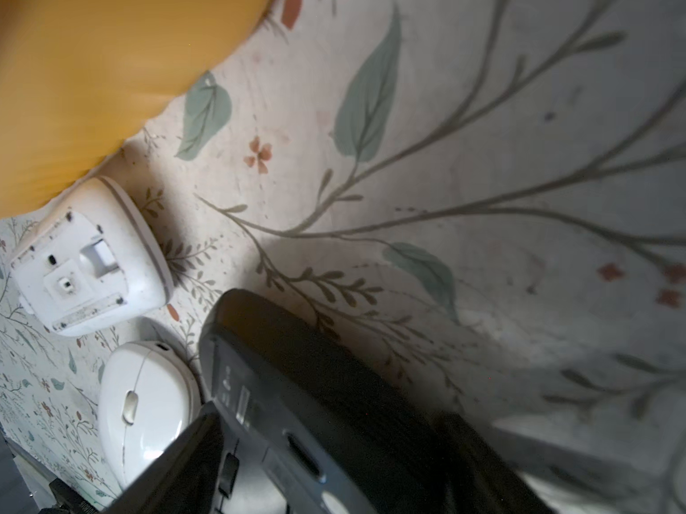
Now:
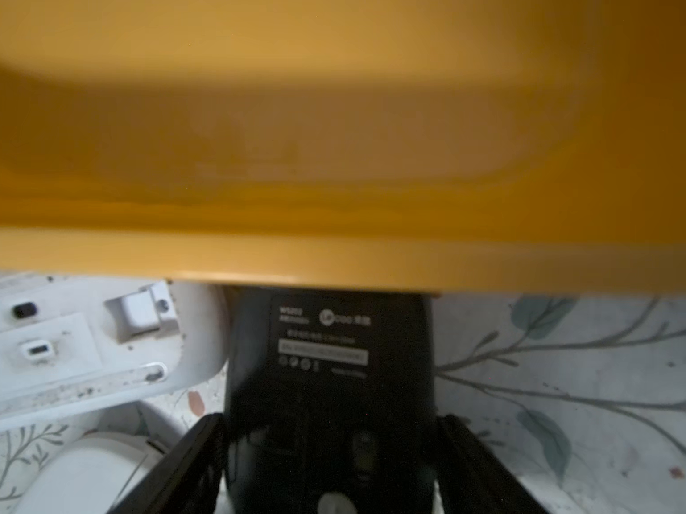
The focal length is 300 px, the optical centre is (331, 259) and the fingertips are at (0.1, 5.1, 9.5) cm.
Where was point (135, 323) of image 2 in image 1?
[105, 263]
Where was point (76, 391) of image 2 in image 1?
[90, 310]
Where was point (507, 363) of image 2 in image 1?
[352, 199]
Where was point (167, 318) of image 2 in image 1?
[113, 258]
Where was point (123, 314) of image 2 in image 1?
[98, 258]
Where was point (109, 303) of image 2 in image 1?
[83, 251]
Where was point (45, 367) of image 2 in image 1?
[73, 295]
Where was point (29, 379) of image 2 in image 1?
[70, 303]
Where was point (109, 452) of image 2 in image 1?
[133, 350]
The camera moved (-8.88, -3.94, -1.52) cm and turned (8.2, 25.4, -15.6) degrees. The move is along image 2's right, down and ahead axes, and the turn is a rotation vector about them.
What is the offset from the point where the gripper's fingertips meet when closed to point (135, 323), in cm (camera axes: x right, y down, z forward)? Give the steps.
Match in image 1: (105, 263)
Lens distortion: small
With the camera's turn undone = (105, 263) rotated by (-8.2, -25.4, 15.6) degrees = (-229, 193)
Parallax in x = -229 - 135 = -364 px
Pixels from centre = -229 - 331 = -560 px
Depth = (focal length * move right - pixels from centre * move ahead) / parallax = (300 * (-8.88) - (-560) * (-1.52)) / (-364) = (-2664 - 851.2) / (-364) = -3515.2 / (-364) = 9.7 cm
Right of the camera ≈ -6.3 cm
Down from the camera ≈ 1.9 cm
From the fingertips = (right, down, depth) - fingertips = (-6.3, 1.9, 9.7) - (0.1, 5.1, 9.5) = (-6.4, -3.2, 0.2) cm
Would the fingertips close on that exact spot? no
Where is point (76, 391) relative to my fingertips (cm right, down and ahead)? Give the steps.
Match in image 1: (90, 310)
Lens distortion: small
With the camera's turn undone = (90, 310) rotated by (-8.2, -25.4, 15.6) degrees = (-327, 263)
Parallax in x = -327 - 76 = -403 px
Pixels from centre = -327 - 331 = -658 px
Depth = (focal length * move right - pixels from centre * move ahead) / parallax = (300 * (-8.88) - (-658) * (-1.52)) / (-403) = (-2664 - 1000.16) / (-403) = -3664.16 / (-403) = 9.1 cm
Right of the camera ≈ -7.7 cm
Down from the camera ≈ 3.7 cm
From the fingertips = (right, down, depth) - fingertips = (-7.7, 3.7, 9.1) - (0.1, 5.1, 9.5) = (-7.8, -1.4, -0.4) cm
Would the fingertips close on that exact spot? no
